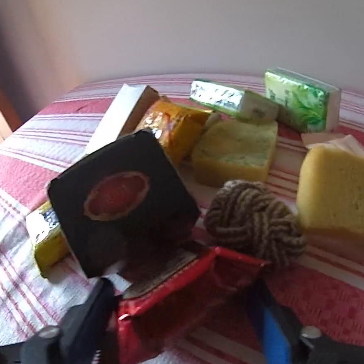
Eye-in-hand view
How far should the jaws open to grab the black box at (122, 201)?
A: 0.051 meters
B: 0.104 meters
-> A
The red packet at (169, 300) from the black box at (122, 201), distance?
A: 0.078 meters
B: 0.041 meters
-> B
Tell me how far into the scene the black box at (122, 201) sits, measured from the camera.
A: 0.147 meters
B: 0.095 meters
C: 0.226 meters
-> B
